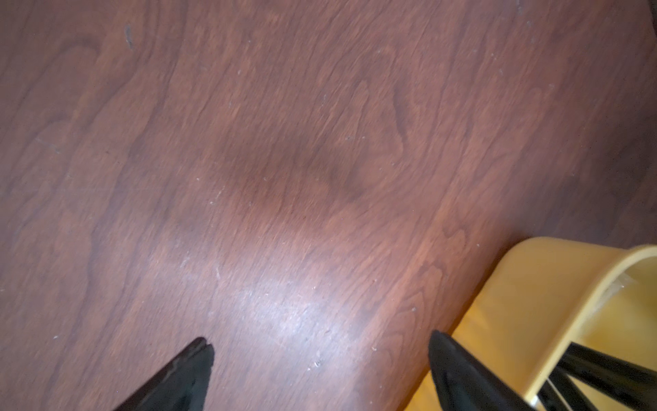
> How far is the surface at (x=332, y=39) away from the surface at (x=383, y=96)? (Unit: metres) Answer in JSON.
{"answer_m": 0.043}
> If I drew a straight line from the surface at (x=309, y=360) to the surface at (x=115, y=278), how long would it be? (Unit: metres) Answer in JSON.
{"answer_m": 0.129}
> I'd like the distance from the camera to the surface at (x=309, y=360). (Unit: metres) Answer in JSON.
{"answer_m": 0.164}
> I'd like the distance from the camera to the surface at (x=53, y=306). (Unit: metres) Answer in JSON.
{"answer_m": 0.123}
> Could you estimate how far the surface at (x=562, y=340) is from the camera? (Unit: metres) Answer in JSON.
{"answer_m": 0.125}
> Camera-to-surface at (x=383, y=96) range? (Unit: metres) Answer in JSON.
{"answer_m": 0.144}
